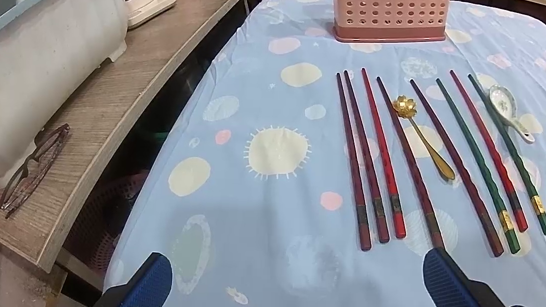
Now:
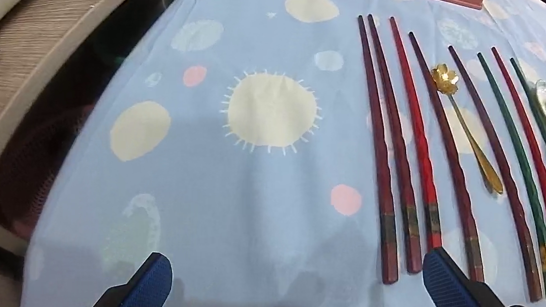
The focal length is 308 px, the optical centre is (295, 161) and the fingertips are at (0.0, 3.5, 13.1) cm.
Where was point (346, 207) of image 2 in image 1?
[331, 206]
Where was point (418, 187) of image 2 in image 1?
[384, 186]
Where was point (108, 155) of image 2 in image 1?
[169, 194]
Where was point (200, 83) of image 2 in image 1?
[227, 141]
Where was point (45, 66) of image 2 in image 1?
[114, 137]
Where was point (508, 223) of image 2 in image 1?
[464, 200]
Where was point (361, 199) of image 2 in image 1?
[342, 199]
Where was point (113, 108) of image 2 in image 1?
[168, 164]
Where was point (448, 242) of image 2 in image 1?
[411, 220]
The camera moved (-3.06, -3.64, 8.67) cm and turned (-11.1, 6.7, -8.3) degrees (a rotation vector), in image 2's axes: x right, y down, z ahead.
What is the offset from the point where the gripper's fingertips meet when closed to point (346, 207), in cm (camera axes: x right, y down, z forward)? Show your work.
Match in image 1: (331, 206)
Lens distortion: small
With the camera's turn undone = (331, 206) rotated by (11.1, -6.7, 8.3) degrees = (292, 148)
Disparity in y = 148 − 207 = -59 px
Pixels from centre = 148 − 161 = -13 px
Depth = (focal length × move down − pixels from centre × move ahead) ÷ disparity = (308 × (-3.64) − (-13) × 8.67) ÷ (-59) = (-1121.12 − (-112.71)) ÷ (-59) = -1008.41 ÷ (-59) = 17.1 cm
Right of the camera = (x − centre x) × depth ÷ focal length = (346 − 295) × 17.1 ÷ 308 = 2.8 cm
Down from the camera = (y − centre y) × depth ÷ focal length = (207 − 161) × 17.1 ÷ 308 = 2.6 cm
From the fingertips = (right, down, depth) − fingertips = (2.8, 2.6, 17.1) − (0.0, 3.5, 13.1) = (2.8, -0.9, 4.0) cm
Is that point where the fingertips would close? no
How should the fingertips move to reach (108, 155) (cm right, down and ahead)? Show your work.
Match in image 1: (169, 194)
Lens distortion: too large to triangulate
Estimated depth ≈ 17.7 cm
Right of the camera ≈ -12.4 cm
Down from the camera ≈ -0.4 cm
From the fingertips = (right, down, depth) − fingertips = (-12.4, -0.4, 17.7) − (0.0, 3.5, 13.1) = (-12.4, -3.9, 4.6) cm
Is that point where the fingertips would close? no
